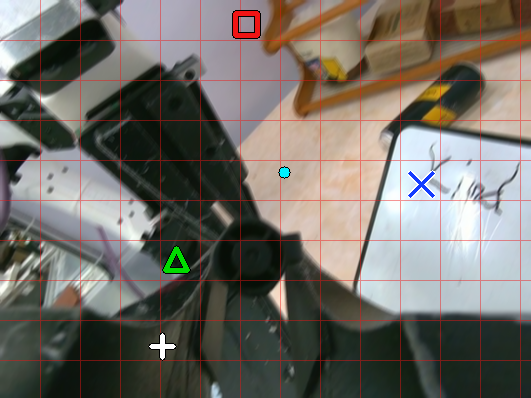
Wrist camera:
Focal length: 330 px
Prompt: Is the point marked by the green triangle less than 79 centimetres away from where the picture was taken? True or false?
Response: true

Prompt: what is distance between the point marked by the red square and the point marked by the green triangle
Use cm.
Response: Around 55.1 centimetres.

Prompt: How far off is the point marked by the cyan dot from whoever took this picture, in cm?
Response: It's 63.9 centimetres away.

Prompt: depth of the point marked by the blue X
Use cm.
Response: About 30.3 centimetres.

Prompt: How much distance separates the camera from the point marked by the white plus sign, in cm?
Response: The camera is 4.9 centimetres from the point marked by the white plus sign.

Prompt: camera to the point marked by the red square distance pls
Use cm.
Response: Depth: 73.4 centimetres.

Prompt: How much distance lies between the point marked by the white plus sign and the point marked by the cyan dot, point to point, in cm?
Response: It's about 59.7 centimetres.

